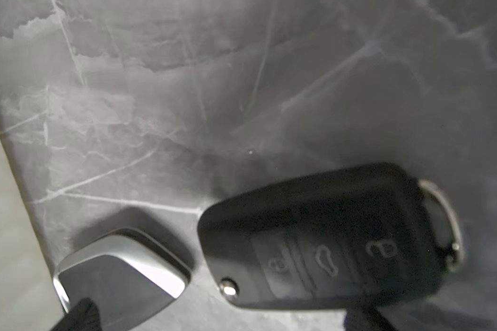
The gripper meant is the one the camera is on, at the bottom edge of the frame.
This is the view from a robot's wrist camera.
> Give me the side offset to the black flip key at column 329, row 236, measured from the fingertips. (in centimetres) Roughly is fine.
Right: 3 cm
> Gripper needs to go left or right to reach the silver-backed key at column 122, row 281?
Left
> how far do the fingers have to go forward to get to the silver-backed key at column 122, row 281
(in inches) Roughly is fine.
1 in
